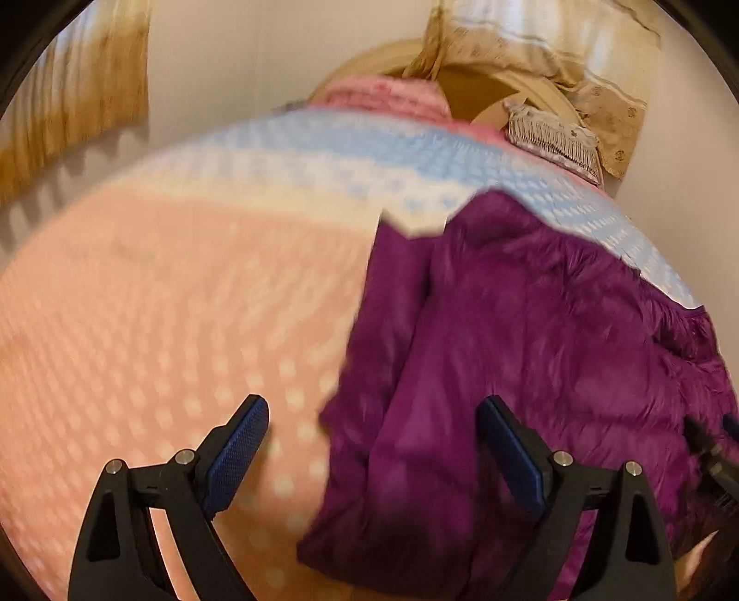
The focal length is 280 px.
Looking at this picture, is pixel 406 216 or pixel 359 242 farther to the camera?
pixel 406 216

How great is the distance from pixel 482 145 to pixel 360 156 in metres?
0.653

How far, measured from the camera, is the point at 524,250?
7.28 inches

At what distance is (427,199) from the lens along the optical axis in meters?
0.328

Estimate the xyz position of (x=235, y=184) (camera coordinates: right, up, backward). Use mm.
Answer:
(-180, 177, -313)

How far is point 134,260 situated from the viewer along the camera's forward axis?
0.624 ft

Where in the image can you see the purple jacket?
(532, 347)

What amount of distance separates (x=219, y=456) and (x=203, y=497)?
0.047 feet

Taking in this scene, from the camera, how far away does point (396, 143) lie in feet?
1.822

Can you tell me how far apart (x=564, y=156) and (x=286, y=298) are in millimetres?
1565

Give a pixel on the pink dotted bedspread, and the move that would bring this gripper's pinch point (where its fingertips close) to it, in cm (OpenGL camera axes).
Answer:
(162, 324), offset (-13.7, 3.2, -2.0)

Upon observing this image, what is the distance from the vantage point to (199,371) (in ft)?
0.443

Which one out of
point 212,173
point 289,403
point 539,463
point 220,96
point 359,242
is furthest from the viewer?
point 220,96

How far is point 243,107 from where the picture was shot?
4.758ft

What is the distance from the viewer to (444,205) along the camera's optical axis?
0.326 meters

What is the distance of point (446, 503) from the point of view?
0.084m

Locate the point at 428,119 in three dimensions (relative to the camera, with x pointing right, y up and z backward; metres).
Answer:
(0.247, 0.889, -1.028)

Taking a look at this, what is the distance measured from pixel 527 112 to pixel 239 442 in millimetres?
1750
